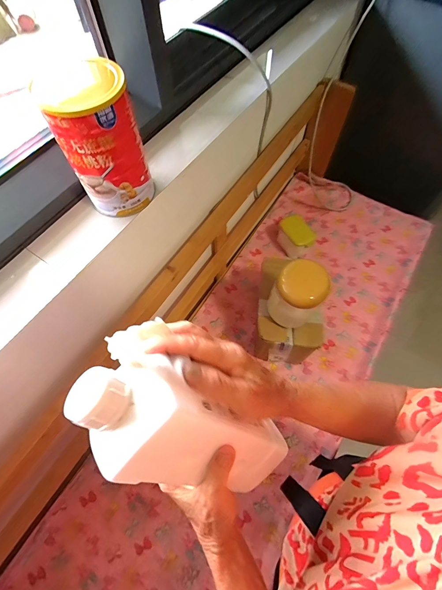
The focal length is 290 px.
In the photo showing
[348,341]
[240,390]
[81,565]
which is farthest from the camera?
[348,341]

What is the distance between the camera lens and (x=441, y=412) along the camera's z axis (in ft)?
0.903

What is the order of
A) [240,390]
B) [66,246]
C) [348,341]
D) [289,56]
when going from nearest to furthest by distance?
[240,390]
[66,246]
[348,341]
[289,56]

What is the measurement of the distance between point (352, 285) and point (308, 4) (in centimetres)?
77.5

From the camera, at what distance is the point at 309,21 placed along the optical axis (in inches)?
31.71

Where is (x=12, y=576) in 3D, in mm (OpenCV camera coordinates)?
(-434, 585, 595)

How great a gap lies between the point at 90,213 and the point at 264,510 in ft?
2.316

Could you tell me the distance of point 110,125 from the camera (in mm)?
326

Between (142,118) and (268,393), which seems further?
(142,118)

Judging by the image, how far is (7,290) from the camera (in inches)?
16.47

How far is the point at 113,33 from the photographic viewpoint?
1.414 feet

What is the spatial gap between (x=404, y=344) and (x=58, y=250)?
1648 mm

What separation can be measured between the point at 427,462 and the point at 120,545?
2.219ft

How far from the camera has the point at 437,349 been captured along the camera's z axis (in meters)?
1.441

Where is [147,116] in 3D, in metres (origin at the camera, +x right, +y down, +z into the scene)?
(-0.131, -0.318, 0.521)

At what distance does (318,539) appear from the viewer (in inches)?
12.61

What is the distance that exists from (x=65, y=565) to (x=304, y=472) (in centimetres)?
54.5

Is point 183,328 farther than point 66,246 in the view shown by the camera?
No

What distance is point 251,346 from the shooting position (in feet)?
2.642

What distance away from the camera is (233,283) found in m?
0.867

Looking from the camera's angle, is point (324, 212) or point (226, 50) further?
point (324, 212)

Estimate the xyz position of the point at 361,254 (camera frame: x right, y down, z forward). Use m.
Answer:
(0.446, -0.128, 0.920)

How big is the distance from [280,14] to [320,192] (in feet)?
1.649
